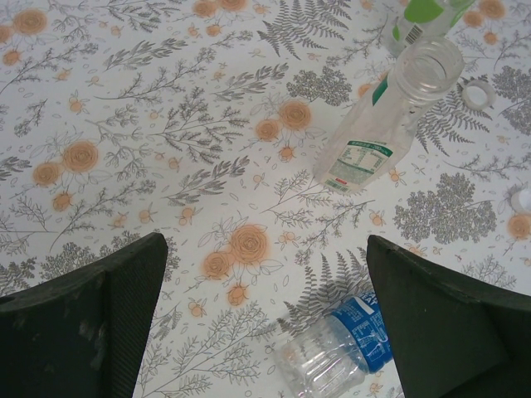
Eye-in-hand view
- width of the bottle at (373,137): 0.050 m.
- camera-nearest of the bottle at (373,137) and the flowery table cover at (176,118): The bottle.
- Euclidean distance the flowery table cover at (176,118) to the blue label at (360,315): 0.302 m.
- lens-to-blue label at (360,315) distance: 0.301 m.
